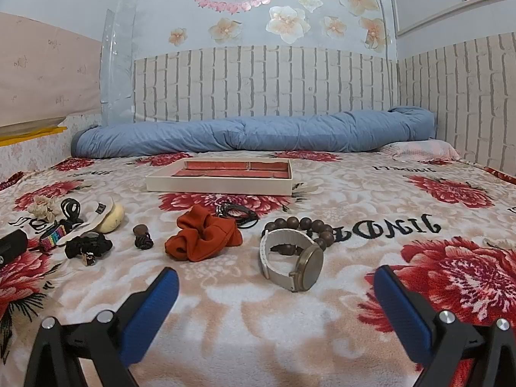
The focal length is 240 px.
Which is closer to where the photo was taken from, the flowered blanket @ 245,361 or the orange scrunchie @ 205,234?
the flowered blanket

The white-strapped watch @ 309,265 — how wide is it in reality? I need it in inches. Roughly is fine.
around 3 in

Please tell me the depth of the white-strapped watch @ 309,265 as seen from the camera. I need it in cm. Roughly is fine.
around 20 cm

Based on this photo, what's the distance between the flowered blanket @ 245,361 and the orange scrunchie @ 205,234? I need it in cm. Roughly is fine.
around 15 cm

